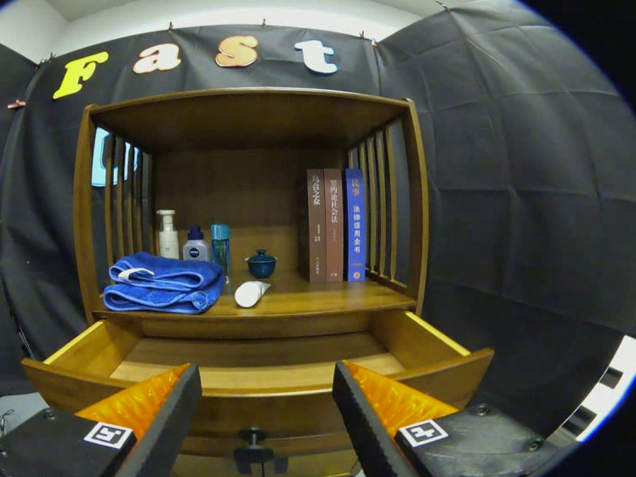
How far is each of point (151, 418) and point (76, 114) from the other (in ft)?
4.811

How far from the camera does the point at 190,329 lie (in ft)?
1.539

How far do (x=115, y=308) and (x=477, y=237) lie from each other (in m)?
0.983

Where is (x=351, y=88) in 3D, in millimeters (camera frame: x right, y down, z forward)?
(195, -830, 1158)

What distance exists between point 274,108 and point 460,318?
35.98 inches

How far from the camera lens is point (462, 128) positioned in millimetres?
852

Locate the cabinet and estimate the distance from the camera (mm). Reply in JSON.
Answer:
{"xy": [252, 219], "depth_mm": 705}

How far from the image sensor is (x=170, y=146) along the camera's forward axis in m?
0.576

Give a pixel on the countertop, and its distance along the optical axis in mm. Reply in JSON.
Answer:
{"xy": [314, 300], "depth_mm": 448}

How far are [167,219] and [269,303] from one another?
0.320 metres

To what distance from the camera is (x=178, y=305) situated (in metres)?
0.362

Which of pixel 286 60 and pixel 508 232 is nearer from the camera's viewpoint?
pixel 508 232

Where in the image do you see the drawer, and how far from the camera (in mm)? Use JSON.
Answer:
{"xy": [258, 381], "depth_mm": 356}

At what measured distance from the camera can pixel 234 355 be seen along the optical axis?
0.429m

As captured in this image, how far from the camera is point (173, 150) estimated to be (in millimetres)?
603

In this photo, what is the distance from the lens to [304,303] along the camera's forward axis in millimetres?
431

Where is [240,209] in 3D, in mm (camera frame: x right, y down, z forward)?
(-198, -88, 696)

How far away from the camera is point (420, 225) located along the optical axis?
16.54 inches

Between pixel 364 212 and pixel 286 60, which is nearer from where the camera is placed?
pixel 364 212

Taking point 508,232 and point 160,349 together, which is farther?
point 508,232
